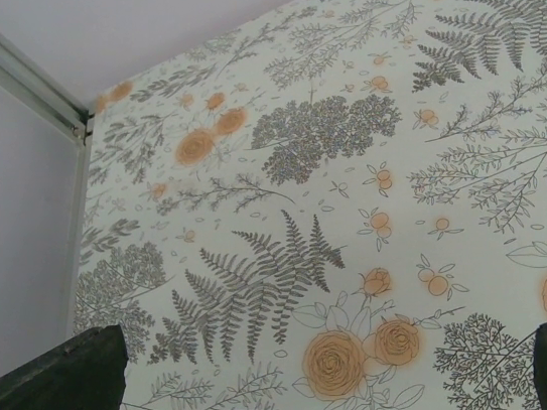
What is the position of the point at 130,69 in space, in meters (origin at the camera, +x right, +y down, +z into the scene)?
(-0.167, -0.160, 0.527)

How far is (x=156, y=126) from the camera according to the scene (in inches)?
17.90

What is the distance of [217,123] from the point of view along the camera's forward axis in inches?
16.45

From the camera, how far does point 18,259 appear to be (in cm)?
41.6

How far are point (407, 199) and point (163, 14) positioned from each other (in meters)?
0.345

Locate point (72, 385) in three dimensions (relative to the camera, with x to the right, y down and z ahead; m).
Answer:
(-0.035, 0.031, 0.081)

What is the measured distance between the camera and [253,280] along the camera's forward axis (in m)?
0.319

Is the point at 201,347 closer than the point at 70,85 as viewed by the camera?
Yes

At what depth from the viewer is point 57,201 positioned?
48.5 centimetres

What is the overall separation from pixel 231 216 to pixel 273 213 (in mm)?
37

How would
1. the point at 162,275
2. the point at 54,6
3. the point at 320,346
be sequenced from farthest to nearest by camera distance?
1. the point at 54,6
2. the point at 162,275
3. the point at 320,346

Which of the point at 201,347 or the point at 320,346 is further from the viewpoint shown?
the point at 201,347

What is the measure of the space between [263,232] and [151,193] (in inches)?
5.08

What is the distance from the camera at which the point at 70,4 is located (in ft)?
1.506

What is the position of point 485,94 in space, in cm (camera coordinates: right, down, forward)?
(16.0, -8.4, 31.1)

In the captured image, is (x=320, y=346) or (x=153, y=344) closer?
(x=320, y=346)

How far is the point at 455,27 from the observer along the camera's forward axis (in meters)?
0.355

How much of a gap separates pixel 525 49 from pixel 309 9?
0.222m

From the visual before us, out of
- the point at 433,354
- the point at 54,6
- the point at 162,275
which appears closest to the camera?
the point at 433,354

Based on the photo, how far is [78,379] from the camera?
0.082 metres

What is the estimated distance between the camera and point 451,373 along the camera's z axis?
9.29 inches

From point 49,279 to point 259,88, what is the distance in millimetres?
270

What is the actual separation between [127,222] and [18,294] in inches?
4.35
